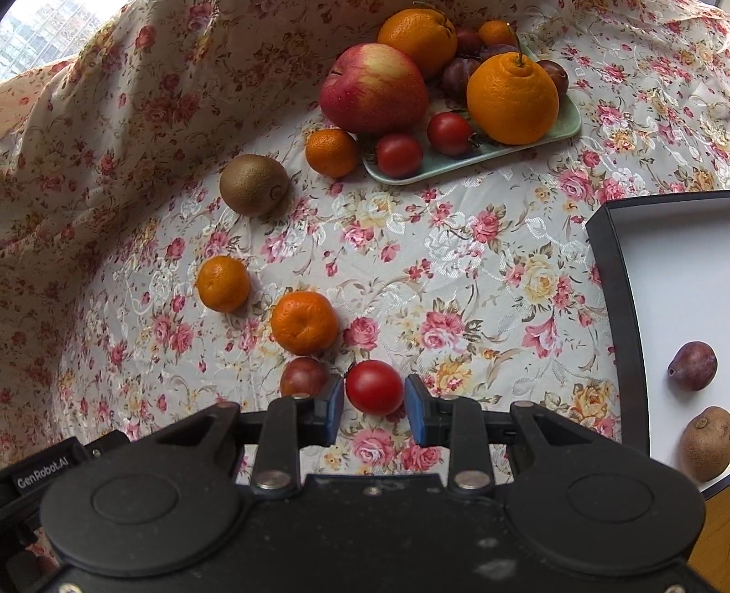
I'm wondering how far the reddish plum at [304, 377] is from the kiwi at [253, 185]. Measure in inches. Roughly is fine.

Approximately 6 inches

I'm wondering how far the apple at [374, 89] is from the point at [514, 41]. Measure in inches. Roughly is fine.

Approximately 6 inches

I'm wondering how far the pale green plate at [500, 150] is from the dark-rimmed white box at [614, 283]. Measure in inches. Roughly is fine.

Approximately 5 inches

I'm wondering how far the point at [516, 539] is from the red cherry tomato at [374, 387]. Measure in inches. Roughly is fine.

Approximately 6 inches

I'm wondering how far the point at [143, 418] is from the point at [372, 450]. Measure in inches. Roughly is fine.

Approximately 9 inches

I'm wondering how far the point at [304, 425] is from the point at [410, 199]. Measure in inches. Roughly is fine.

Approximately 8 inches

